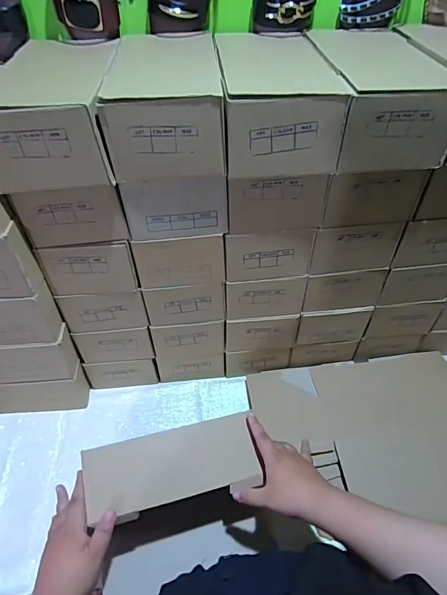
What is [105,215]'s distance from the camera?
0.523 meters

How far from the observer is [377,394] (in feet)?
2.545

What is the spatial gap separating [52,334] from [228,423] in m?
0.324

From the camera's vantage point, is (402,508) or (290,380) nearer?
(402,508)

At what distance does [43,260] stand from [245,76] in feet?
1.239

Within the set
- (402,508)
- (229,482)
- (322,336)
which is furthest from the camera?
(322,336)

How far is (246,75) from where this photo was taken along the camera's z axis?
0.458 m

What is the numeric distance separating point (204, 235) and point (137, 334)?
25.7 centimetres

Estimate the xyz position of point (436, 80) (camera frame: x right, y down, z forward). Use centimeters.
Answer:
(25.7, -26.3, 45.7)

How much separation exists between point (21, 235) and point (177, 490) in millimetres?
415

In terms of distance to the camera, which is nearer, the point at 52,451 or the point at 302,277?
the point at 302,277

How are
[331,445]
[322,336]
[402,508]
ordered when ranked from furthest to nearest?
[322,336] → [331,445] → [402,508]

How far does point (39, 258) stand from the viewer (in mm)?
561

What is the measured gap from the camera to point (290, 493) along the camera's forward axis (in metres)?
0.507

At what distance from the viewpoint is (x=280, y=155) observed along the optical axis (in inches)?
18.62

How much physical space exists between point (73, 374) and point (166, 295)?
0.249 m

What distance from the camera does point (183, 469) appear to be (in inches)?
21.25

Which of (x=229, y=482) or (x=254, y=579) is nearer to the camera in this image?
(x=254, y=579)

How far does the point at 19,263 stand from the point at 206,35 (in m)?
0.443

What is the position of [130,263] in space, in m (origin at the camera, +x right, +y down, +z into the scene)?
(-0.145, -0.052, 0.587)

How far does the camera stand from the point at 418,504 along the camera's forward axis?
621mm

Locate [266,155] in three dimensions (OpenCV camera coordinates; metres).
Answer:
(0.053, -0.176, 0.470)

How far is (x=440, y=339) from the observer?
81.7 centimetres
